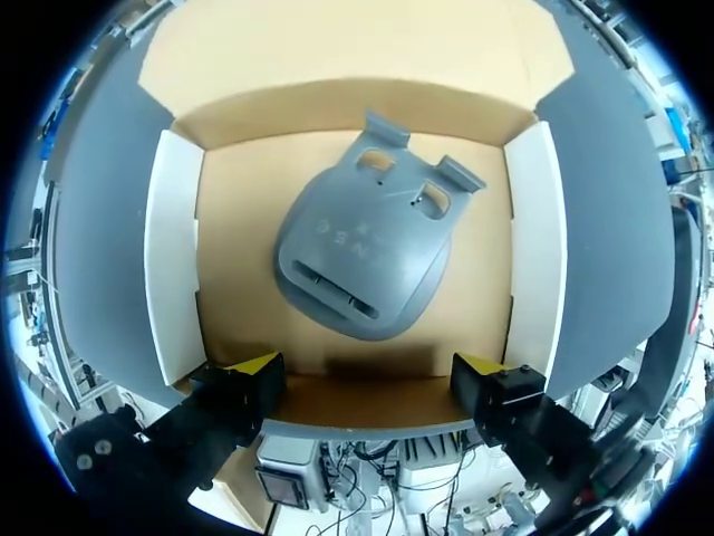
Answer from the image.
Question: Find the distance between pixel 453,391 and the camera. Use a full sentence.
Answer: Relative to the camera, pixel 453,391 sits at a depth of 10.2 centimeters.

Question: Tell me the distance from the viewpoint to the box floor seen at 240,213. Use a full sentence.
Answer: Looking through the camera, the box floor seen at 240,213 is about 12.1 centimeters away.

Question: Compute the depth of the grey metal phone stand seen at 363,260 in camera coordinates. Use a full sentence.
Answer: The image puts the grey metal phone stand seen at 363,260 at a depth of 10.7 centimeters.

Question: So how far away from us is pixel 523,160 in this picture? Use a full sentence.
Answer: The z-distance from the camera to pixel 523,160 is 10.2 centimeters.

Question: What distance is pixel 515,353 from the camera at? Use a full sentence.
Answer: Pixel 515,353 lies at roughly 11.6 centimeters from the camera.

